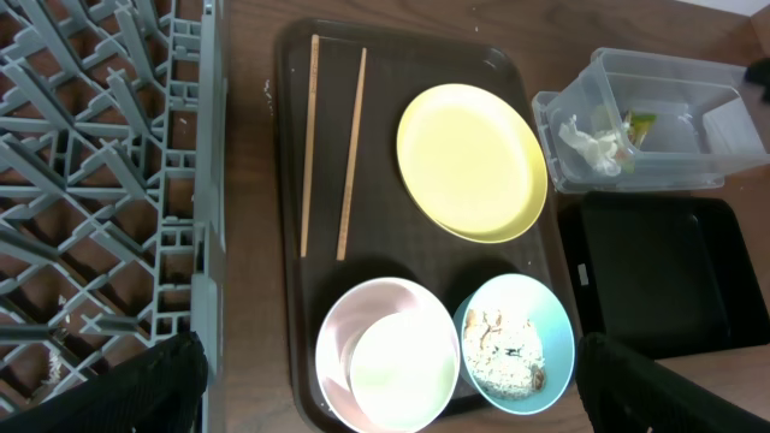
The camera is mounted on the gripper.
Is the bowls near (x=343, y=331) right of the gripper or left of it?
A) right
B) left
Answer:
B
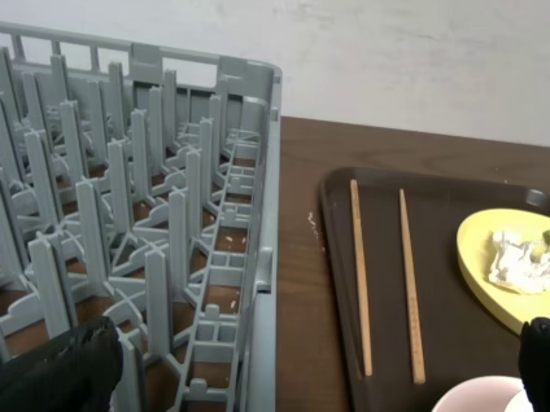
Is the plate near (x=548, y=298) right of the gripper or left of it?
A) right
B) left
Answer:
A
